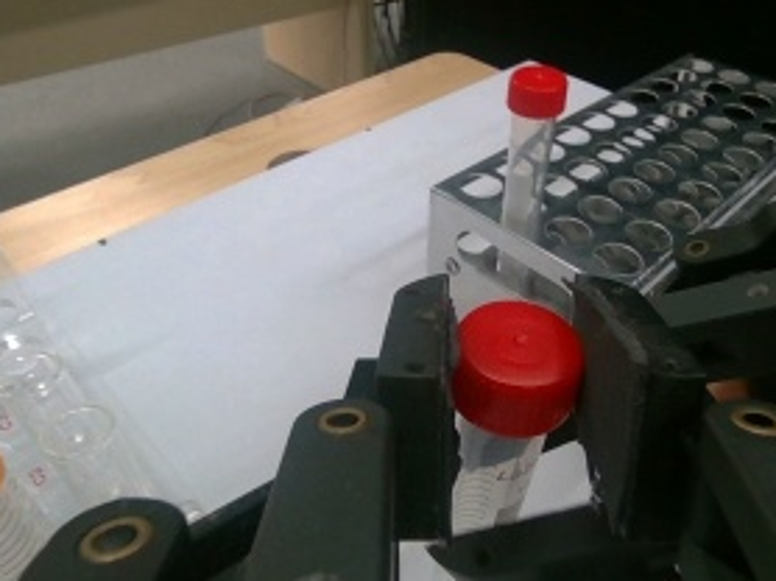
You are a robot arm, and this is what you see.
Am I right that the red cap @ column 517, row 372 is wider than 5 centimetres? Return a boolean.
False
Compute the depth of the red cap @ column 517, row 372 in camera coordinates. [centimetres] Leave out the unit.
9.4
